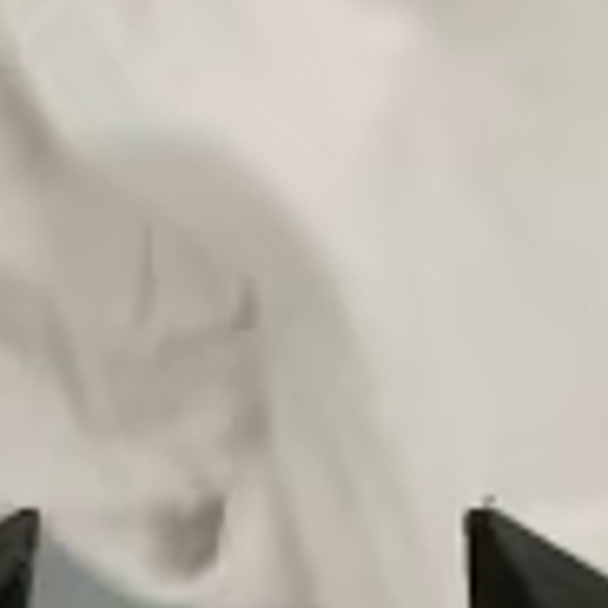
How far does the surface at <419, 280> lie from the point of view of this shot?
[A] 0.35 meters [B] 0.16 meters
[A]
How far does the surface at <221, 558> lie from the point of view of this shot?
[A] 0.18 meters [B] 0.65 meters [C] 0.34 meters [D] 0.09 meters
[C]
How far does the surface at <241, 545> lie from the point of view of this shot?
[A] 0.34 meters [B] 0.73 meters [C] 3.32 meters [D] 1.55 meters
[A]
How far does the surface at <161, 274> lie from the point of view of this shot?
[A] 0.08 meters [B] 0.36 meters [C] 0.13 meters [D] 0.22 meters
[B]
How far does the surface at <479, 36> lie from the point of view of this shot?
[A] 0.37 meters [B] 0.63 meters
[A]
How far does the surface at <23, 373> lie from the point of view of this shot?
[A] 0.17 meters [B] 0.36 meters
[B]
